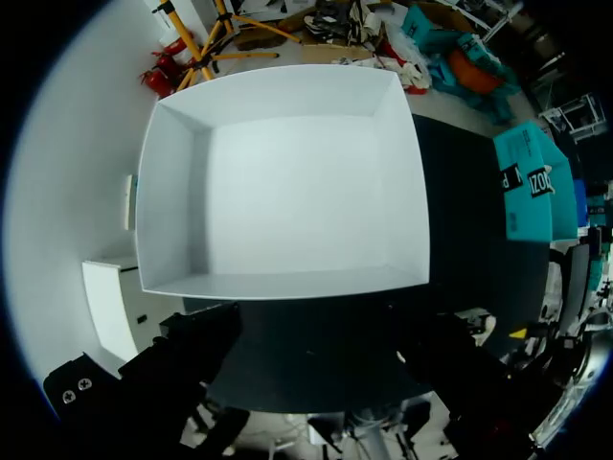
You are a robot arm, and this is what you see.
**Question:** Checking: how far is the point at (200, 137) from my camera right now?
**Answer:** Roughly 34.0 centimeters.

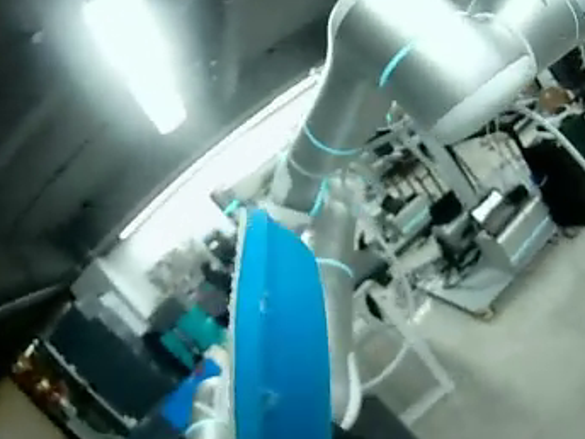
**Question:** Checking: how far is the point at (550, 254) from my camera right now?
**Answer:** Roughly 164.6 centimeters.

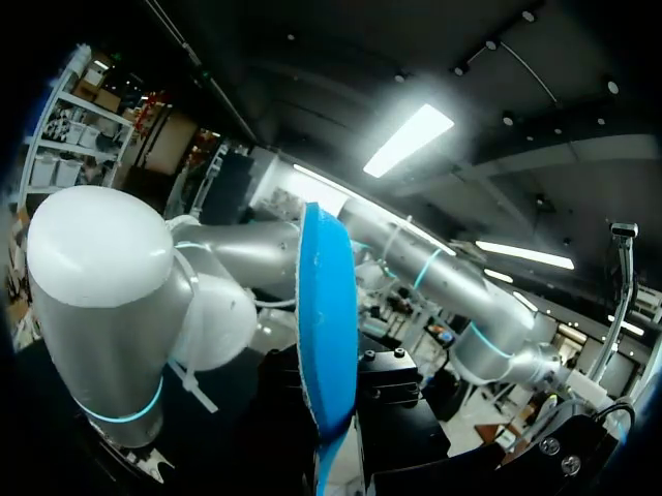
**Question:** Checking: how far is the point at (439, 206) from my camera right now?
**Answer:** Roughly 417.6 centimeters.

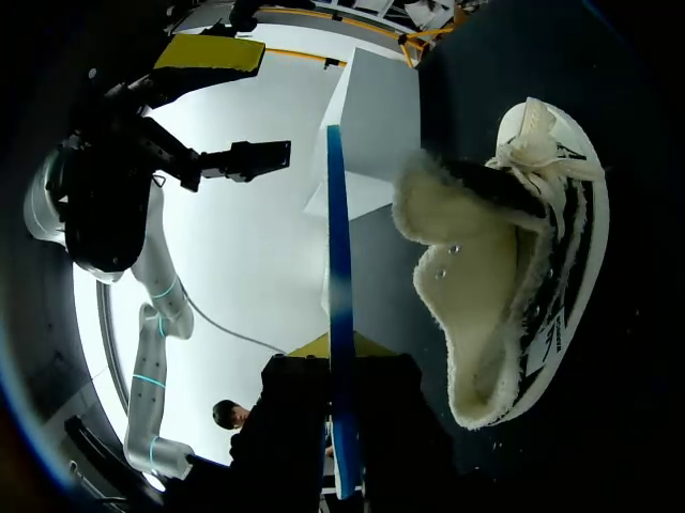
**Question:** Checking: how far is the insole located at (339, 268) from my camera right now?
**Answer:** Roughly 8.6 centimeters.

